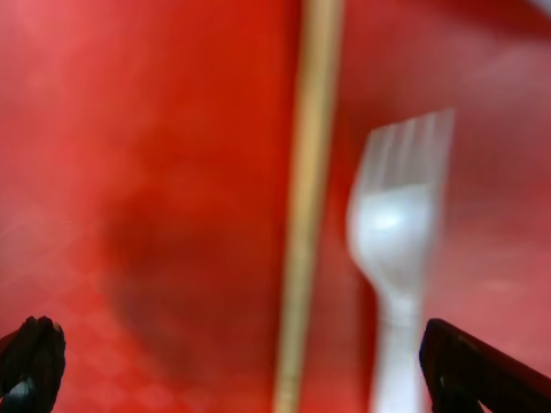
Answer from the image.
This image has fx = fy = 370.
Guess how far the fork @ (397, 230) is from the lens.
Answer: 0.115m
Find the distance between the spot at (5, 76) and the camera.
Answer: 0.082m
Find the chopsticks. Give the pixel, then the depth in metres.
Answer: (312, 172), 0.105m
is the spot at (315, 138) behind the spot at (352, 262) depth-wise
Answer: no
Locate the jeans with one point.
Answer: not found
